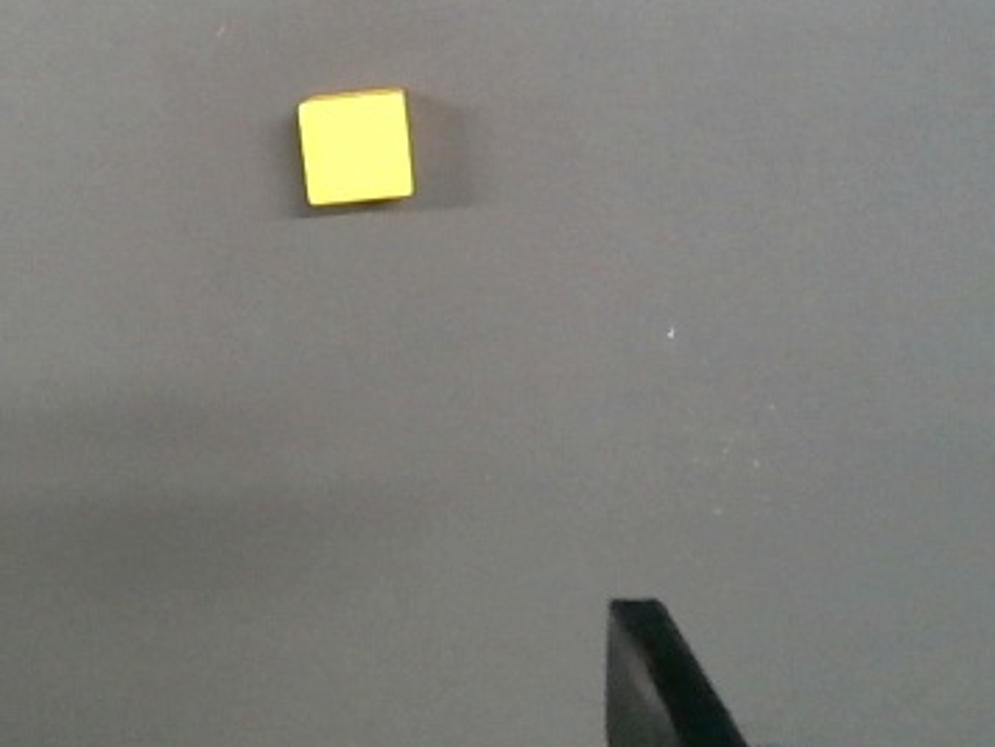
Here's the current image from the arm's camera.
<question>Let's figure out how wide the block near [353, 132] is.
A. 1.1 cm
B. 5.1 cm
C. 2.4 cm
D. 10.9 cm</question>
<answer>B</answer>
